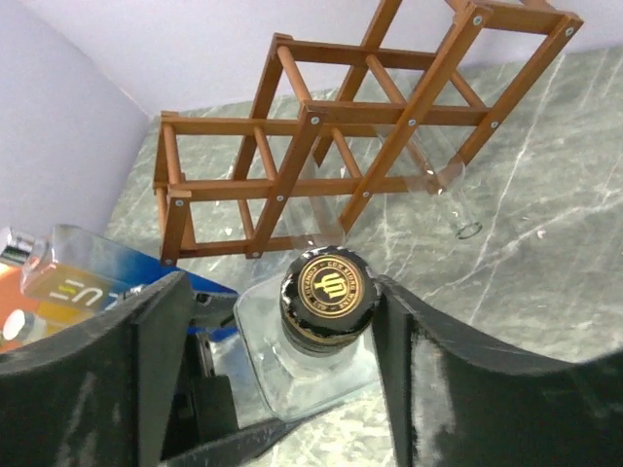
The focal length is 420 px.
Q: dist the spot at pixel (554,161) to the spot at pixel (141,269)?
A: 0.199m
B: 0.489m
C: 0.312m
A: B: 0.489m
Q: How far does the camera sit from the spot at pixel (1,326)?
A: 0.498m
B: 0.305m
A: A: 0.498m
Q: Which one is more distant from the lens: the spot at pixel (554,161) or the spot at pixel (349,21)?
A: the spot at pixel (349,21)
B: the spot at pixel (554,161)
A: A: the spot at pixel (349,21)
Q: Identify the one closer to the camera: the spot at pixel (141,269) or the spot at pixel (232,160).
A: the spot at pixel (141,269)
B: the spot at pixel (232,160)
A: A: the spot at pixel (141,269)
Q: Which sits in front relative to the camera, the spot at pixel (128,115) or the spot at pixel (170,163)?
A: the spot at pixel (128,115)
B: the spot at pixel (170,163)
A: B: the spot at pixel (170,163)
